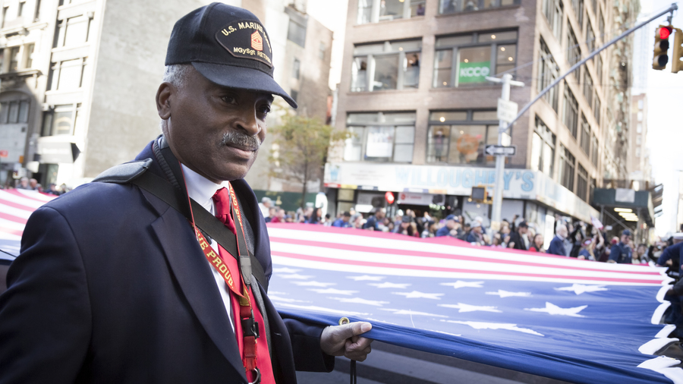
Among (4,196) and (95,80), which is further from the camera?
(95,80)

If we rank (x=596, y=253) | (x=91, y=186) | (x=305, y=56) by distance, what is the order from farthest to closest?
1. (x=305, y=56)
2. (x=596, y=253)
3. (x=91, y=186)

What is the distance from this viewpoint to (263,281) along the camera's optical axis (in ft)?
6.21

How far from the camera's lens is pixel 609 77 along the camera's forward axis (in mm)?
50094

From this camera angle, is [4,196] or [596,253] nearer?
[4,196]

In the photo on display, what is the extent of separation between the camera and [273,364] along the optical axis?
183cm

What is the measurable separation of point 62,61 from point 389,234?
103ft

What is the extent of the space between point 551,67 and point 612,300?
25.1 meters

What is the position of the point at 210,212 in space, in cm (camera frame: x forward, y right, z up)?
(168, -48, -7)

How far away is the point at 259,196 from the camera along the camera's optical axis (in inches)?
1395

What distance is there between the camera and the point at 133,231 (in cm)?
133

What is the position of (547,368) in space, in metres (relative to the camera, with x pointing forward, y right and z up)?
(1.84, 0.82, -0.70)

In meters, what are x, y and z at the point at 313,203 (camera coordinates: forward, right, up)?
(35.47, -2.13, -0.90)

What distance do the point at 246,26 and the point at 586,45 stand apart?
3992cm

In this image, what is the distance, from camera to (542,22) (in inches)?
941

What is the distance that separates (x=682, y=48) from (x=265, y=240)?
507 inches

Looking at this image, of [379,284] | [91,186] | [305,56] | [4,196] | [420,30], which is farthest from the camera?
[305,56]

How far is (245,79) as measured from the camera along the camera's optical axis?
150 cm

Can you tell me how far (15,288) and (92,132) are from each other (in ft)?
99.3

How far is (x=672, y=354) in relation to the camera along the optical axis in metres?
5.18

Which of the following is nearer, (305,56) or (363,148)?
(363,148)

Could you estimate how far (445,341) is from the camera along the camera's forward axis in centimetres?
211

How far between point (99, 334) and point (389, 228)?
14.1m
